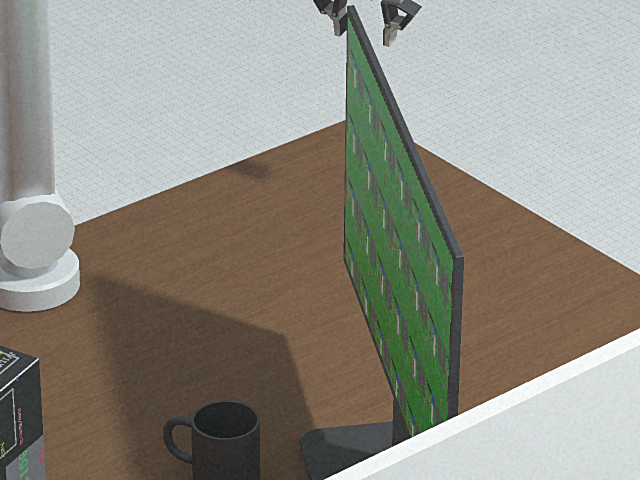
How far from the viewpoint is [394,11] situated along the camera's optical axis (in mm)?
3272

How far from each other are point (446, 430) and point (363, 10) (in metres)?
3.38

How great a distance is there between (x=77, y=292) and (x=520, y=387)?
869mm

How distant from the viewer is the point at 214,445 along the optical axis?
291.7 centimetres

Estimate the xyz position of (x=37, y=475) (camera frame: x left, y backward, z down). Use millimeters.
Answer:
(292, -2881, 243)

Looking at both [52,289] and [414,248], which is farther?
[52,289]

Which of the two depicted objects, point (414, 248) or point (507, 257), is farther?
point (507, 257)

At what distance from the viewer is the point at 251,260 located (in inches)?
132.65

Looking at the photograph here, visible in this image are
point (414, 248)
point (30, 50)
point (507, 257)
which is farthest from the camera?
point (507, 257)

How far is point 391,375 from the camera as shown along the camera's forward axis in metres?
2.89

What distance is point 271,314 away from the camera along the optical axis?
3267 millimetres

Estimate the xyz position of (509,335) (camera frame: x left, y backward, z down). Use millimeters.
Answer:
(-219, -3233, 111)

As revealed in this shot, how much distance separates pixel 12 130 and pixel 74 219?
1946 mm

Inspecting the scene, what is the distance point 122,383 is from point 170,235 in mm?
324

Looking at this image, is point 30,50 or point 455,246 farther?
point 30,50

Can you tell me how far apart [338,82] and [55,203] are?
2396 millimetres

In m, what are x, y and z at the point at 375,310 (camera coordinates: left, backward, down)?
(-0.059, -2.952, 0.075)

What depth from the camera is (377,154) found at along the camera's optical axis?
112.61 inches

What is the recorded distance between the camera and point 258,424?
2.94 m

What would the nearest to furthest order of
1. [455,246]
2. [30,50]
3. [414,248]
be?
[455,246], [414,248], [30,50]

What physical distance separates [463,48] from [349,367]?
259.3 cm

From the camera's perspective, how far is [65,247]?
10.645ft

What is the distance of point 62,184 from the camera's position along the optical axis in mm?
5215
